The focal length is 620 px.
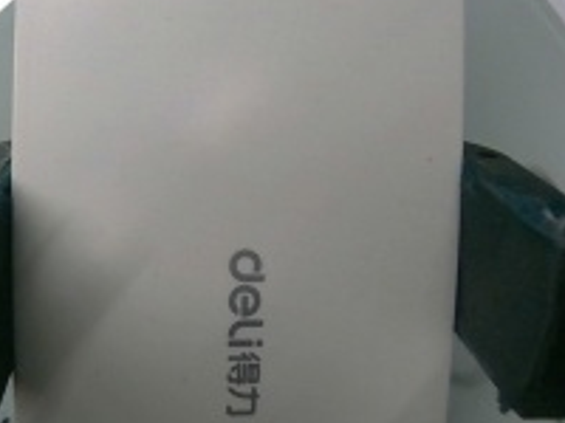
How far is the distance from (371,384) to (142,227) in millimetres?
38

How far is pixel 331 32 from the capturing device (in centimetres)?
8.2

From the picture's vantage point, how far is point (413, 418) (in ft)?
0.290

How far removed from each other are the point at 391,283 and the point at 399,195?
1.2 cm

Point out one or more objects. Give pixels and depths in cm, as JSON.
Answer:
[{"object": "eraser", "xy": [238, 232], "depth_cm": 8.2}]

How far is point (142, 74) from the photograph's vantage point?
78 millimetres

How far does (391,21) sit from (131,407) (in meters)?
0.061

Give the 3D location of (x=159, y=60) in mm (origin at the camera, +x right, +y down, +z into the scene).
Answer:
(-16, -20, 79)

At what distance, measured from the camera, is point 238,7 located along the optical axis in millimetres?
80

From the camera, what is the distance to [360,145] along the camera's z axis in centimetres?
8.4

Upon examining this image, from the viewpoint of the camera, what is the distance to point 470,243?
85 millimetres

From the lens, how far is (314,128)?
0.083 meters

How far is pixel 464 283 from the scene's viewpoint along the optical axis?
8.6 centimetres

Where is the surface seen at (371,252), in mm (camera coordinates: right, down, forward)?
(12, 6, 85)

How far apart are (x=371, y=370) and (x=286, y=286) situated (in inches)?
0.66
